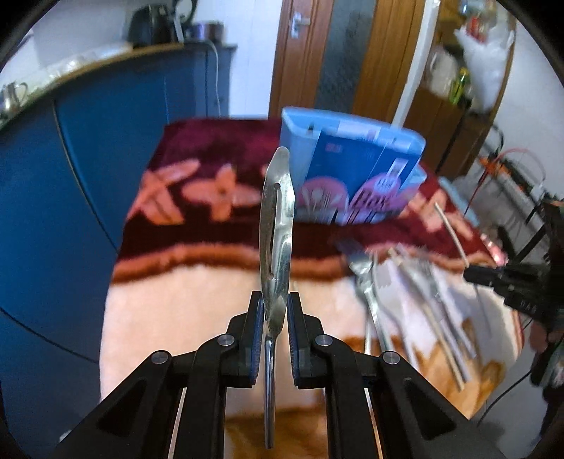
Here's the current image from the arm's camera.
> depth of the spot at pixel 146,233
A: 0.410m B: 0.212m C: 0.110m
B
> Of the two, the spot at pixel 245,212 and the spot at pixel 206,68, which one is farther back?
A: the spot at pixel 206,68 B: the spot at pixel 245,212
A
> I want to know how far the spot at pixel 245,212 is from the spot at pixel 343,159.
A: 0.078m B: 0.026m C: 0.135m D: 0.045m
C
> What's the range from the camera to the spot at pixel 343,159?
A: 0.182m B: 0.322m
A
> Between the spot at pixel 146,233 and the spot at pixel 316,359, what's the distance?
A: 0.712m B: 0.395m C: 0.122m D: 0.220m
D
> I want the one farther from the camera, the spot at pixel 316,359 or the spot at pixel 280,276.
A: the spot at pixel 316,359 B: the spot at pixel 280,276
B
